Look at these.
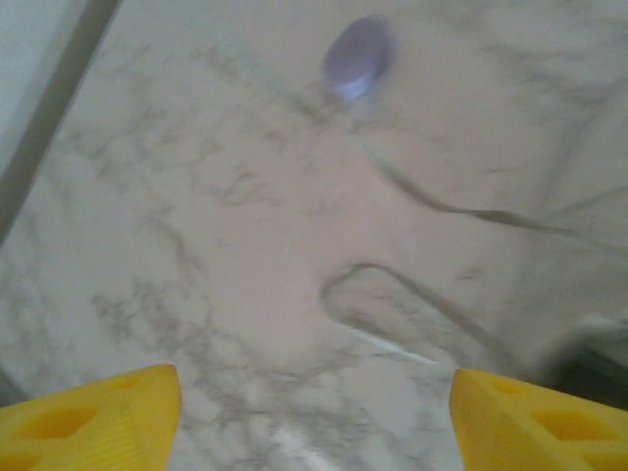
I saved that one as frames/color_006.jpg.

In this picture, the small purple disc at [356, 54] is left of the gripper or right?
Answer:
Right!
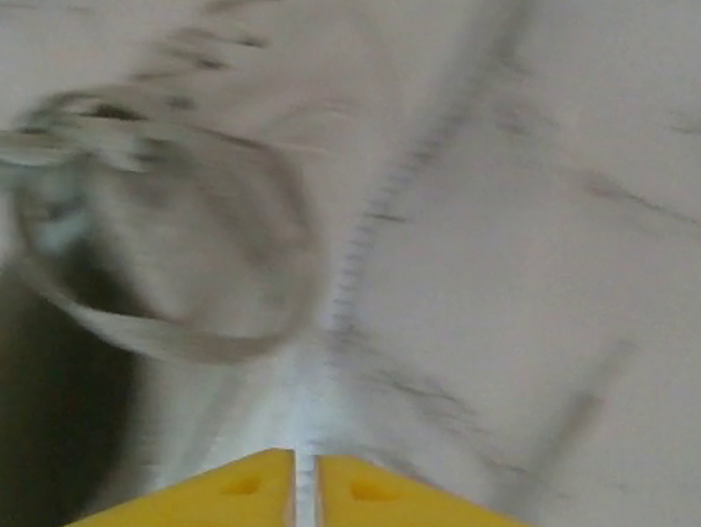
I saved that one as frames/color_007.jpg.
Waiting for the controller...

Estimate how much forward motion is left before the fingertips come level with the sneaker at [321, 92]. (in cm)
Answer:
Around 9.1 cm forward.
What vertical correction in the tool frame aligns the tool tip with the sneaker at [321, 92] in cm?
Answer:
3.1 cm up in the wrist view.
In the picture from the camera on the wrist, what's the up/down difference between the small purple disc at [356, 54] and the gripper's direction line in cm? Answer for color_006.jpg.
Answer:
The small purple disc at [356, 54] is 7.7 cm up.
